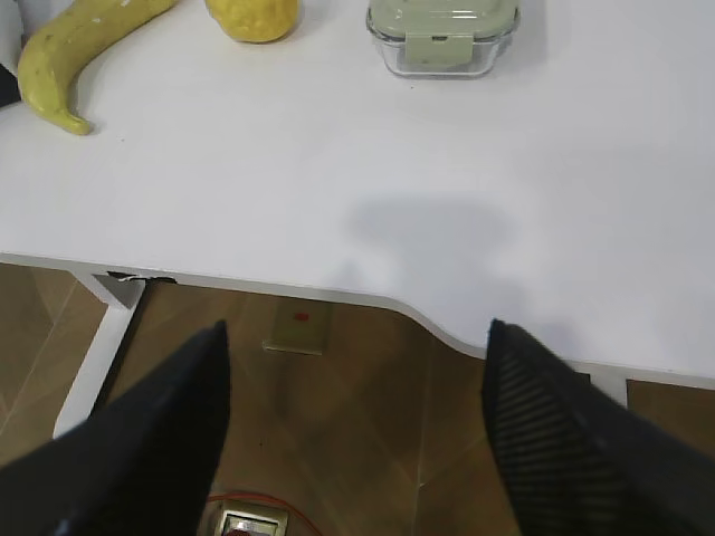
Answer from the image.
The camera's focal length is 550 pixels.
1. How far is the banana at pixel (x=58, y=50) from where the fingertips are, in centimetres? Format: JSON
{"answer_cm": 44.0}
